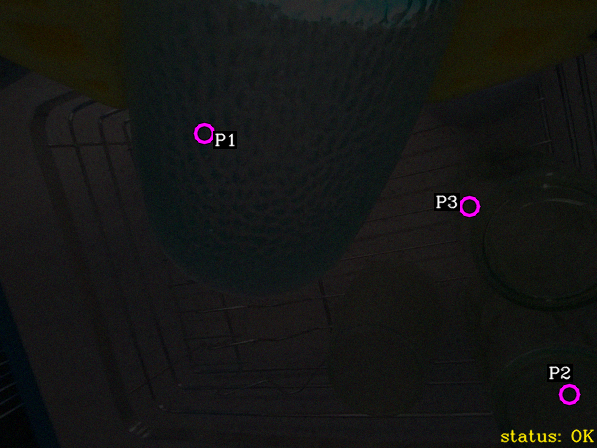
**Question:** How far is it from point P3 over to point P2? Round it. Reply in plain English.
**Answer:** I get 0.09 m.

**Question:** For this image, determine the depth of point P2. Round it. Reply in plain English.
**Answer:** Its depth is about 0.17 m.

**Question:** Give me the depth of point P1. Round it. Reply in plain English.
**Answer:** 0.06 m or so.

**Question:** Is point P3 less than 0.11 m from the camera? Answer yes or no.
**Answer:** No.

